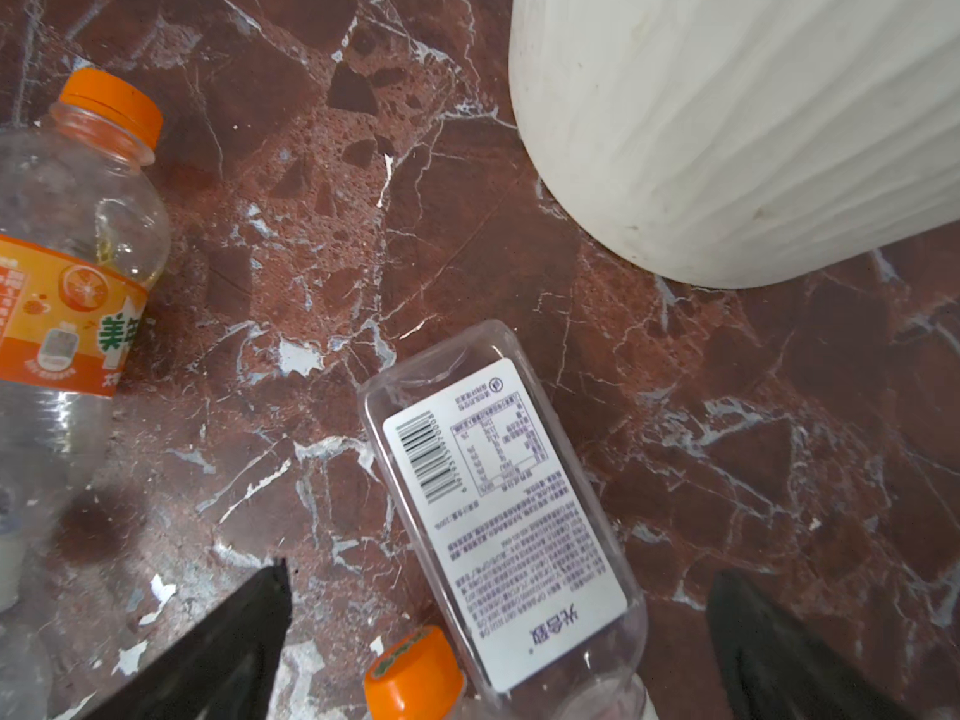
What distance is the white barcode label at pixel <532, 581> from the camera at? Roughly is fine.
Close to 148 mm.
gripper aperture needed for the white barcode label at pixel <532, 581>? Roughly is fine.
Approximately 52 mm.
